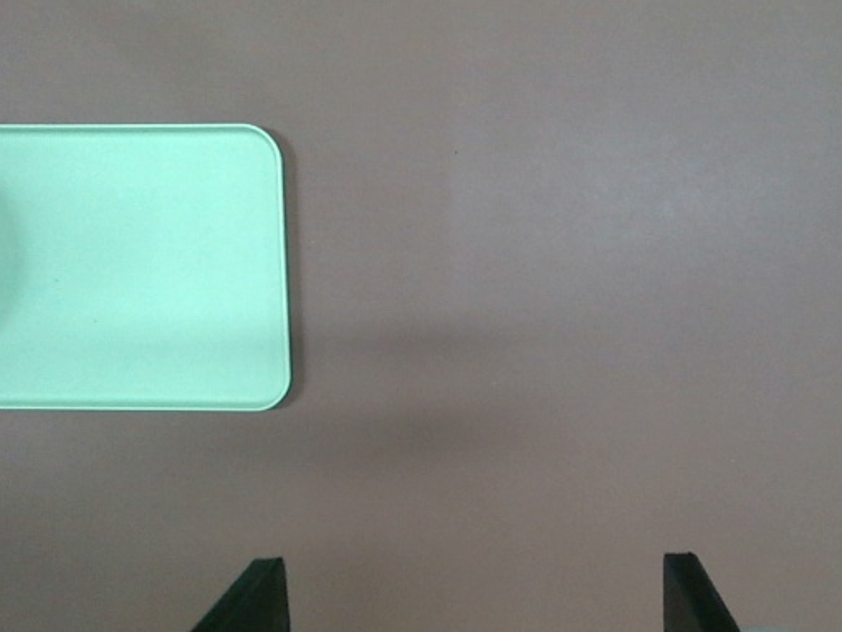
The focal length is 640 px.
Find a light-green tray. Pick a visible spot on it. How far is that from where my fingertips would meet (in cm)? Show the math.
Where the fingertips would meet: pixel (476, 565), depth ~ 16.4 cm
Light-green tray: pixel (138, 250), depth ~ 59.8 cm
Ahead = object depth - fingertip depth = 59.8 - 16.4 = 43.4 cm
Right of the fingertips ~ -34.7 cm
Down from the fingertips ~ -13.6 cm
Distance = sqrt(ahead**2 + right**2 + down**2) = sqrt(43.4**2 + (-34.7)**2 + (-13.6)**2) = 57.2 cm
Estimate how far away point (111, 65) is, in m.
0.579
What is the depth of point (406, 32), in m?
0.568
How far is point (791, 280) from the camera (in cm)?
58.6
